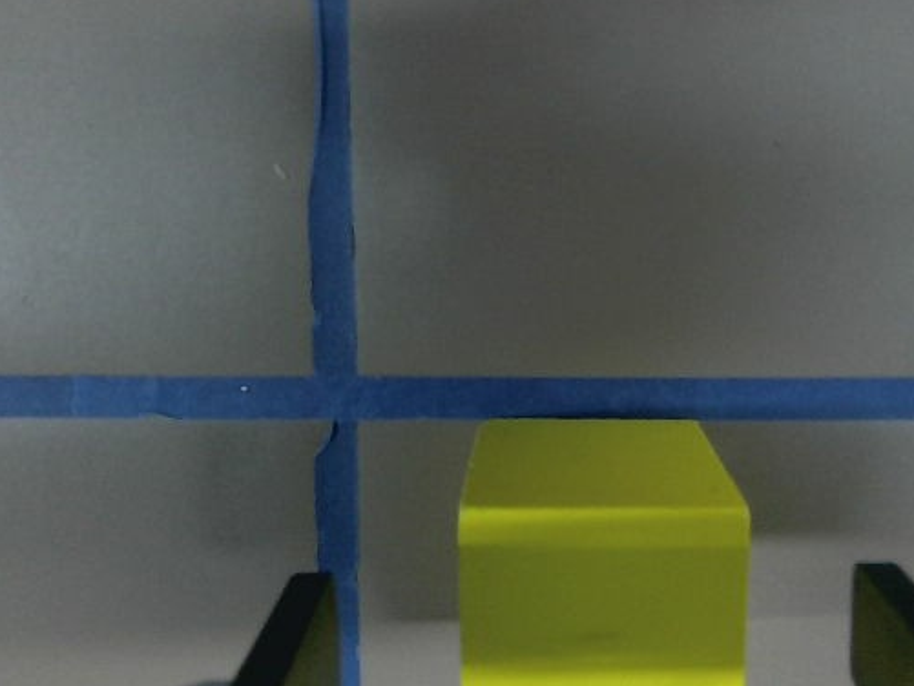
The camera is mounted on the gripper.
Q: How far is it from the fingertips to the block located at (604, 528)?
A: It measures 2.6 cm.
